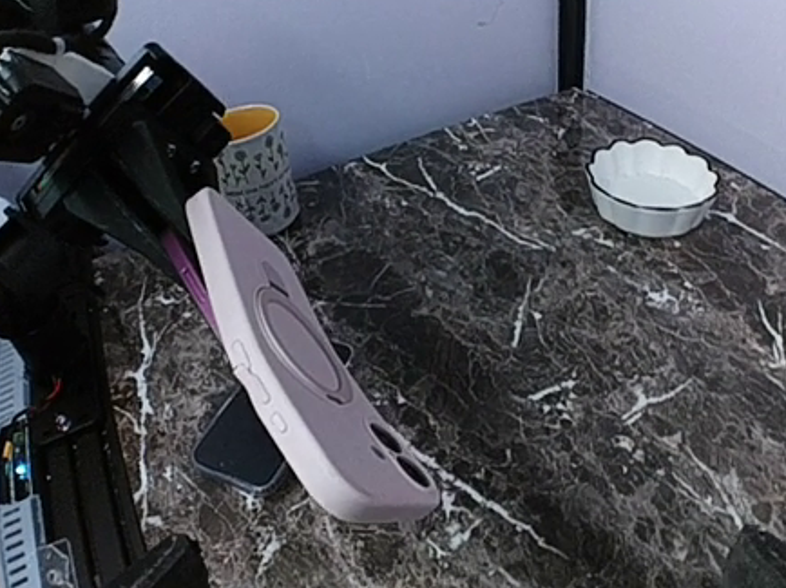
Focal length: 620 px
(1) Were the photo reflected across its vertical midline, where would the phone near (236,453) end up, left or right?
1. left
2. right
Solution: 2
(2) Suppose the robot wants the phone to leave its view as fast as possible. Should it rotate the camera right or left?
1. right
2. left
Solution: 1
